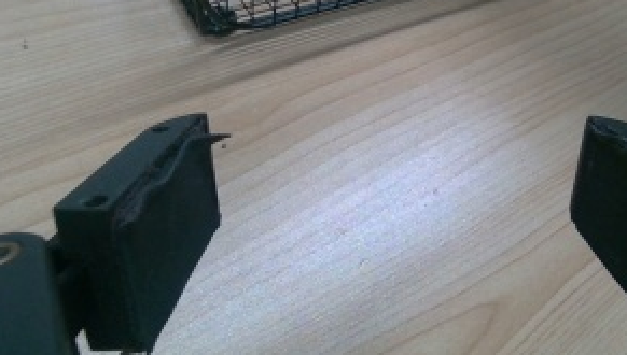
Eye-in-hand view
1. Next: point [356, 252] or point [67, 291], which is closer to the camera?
point [67, 291]
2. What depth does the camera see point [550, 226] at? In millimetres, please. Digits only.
207
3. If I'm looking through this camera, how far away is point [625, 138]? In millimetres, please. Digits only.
82
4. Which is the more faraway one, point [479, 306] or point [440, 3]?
point [440, 3]
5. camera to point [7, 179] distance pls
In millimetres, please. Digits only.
196
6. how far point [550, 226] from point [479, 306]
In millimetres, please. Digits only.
56
